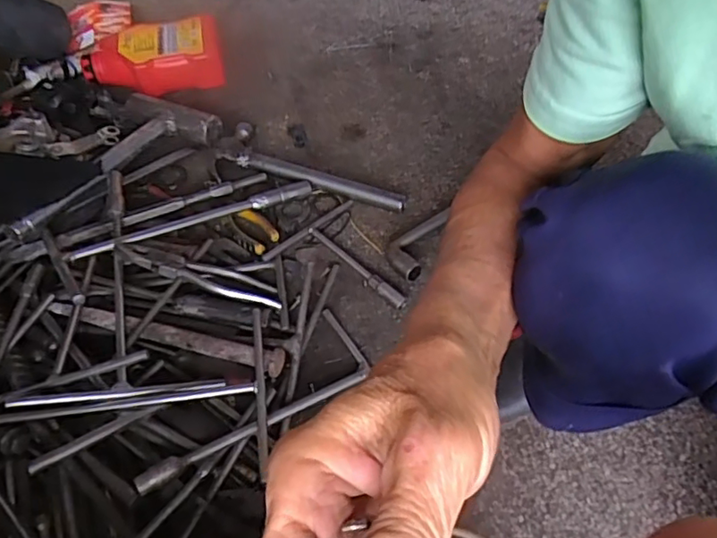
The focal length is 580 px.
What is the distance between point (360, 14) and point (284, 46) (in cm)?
16.7

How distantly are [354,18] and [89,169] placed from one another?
1.903 feet

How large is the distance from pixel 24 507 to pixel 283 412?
24.6 cm

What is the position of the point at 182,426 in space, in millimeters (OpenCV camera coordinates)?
(-176, 158, 577)

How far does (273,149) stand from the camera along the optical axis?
0.85 metres

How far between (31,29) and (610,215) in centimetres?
91.8

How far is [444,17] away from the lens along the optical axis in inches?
42.15

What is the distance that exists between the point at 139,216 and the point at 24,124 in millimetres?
261

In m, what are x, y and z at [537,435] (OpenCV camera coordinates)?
(0.183, 0.170, 0.588)

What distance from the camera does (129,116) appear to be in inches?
34.03

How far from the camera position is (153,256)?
65.8 centimetres

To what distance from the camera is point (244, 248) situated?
72.5cm

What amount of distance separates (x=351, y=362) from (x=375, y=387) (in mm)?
454

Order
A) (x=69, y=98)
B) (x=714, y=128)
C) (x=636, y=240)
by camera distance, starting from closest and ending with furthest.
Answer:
(x=636, y=240) < (x=714, y=128) < (x=69, y=98)

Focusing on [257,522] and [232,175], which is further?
[232,175]

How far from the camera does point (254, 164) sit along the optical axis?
81.2 cm

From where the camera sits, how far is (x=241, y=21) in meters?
1.10

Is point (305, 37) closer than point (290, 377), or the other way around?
point (290, 377)

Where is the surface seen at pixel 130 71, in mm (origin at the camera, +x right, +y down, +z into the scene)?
(-362, -315, 915)

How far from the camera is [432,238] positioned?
74.4 centimetres

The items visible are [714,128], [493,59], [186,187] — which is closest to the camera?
[714,128]

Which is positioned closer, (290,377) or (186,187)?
(290,377)

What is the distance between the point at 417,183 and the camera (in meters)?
0.81
